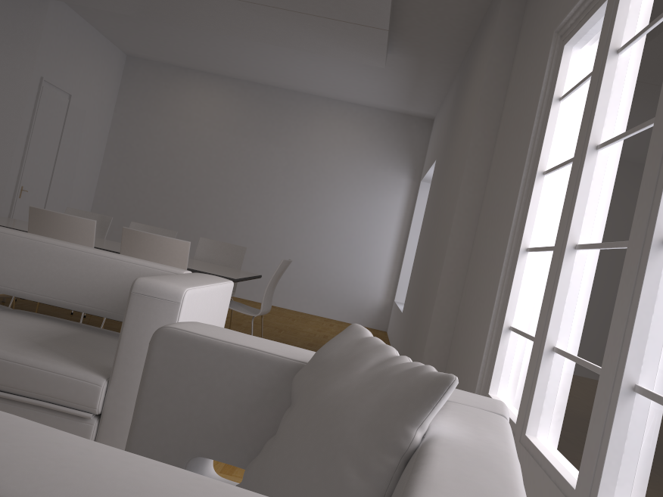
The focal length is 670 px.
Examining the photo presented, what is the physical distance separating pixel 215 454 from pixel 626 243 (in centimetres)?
145

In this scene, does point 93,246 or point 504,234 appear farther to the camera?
point 93,246

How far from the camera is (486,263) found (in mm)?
4292

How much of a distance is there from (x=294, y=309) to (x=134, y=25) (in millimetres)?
4866

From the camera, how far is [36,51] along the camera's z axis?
26.6ft

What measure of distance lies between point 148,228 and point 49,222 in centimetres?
206

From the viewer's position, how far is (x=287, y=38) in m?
7.61

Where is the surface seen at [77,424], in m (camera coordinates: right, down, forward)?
(-0.82, 0.56, 2.17)

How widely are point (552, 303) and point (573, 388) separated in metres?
0.41

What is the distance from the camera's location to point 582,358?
7.63ft

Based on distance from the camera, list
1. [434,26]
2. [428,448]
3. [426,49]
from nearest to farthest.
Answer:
[428,448], [434,26], [426,49]

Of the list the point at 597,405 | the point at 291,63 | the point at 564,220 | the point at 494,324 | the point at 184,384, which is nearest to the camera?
the point at 184,384

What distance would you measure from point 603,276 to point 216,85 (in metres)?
9.57

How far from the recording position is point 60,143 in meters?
9.50

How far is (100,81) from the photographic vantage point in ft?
33.9

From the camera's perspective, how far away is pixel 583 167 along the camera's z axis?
2655 mm

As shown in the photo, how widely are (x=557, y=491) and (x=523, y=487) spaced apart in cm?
146

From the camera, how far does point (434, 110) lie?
33.3 feet

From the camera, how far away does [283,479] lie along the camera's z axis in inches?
43.6

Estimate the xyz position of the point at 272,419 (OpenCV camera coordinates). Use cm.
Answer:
(-12, 35, 140)

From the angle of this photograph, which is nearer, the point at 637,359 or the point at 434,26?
the point at 637,359

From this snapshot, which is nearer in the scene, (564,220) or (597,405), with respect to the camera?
(597,405)

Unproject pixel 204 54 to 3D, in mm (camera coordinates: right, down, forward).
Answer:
(-1871, -2871, 9860)
